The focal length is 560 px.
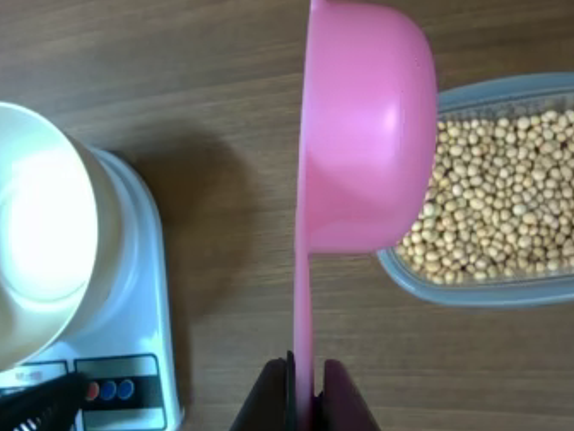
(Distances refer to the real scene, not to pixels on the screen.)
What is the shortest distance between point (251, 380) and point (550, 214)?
23.0cm

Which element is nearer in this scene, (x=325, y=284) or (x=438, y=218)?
(x=438, y=218)

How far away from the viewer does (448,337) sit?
0.368 metres

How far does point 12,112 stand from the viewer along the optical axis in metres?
0.348

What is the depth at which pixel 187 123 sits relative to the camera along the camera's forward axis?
0.427 metres

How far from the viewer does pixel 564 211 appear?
31.7cm

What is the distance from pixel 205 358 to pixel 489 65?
11.36 inches

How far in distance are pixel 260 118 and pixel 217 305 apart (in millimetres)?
140

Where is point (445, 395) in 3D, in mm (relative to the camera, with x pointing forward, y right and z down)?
(367, 104, 118)

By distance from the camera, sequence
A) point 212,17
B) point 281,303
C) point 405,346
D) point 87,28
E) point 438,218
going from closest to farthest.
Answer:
1. point 438,218
2. point 405,346
3. point 281,303
4. point 212,17
5. point 87,28

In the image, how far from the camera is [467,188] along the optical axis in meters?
0.315

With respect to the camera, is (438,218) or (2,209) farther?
(2,209)

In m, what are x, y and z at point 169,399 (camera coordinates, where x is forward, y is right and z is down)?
(0.399, -0.081, 0.128)

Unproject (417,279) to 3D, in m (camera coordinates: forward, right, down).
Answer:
(0.306, 0.073, 0.035)

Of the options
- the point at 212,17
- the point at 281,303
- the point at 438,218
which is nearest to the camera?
the point at 438,218

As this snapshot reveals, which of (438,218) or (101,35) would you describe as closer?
(438,218)

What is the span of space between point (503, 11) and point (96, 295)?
1.073ft

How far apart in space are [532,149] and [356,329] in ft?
0.540

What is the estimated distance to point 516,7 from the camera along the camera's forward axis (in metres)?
0.367

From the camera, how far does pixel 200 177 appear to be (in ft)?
1.381

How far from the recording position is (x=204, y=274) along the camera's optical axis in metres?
0.416

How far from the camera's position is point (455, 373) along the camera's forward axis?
366mm

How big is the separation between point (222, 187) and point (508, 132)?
0.668 ft
